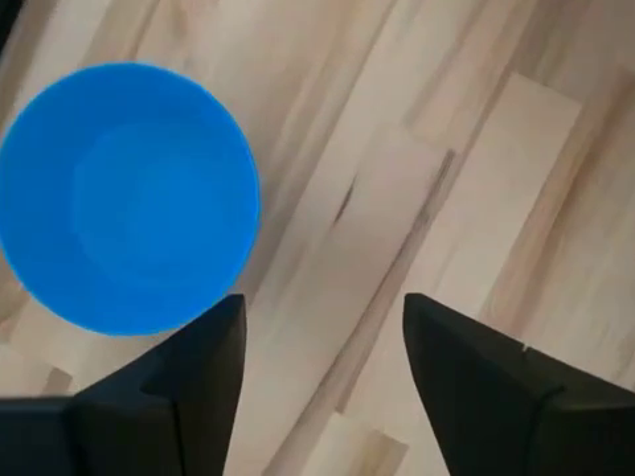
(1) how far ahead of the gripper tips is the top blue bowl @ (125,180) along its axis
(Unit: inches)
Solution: 4.6 inches
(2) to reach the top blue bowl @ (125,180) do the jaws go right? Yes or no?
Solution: No
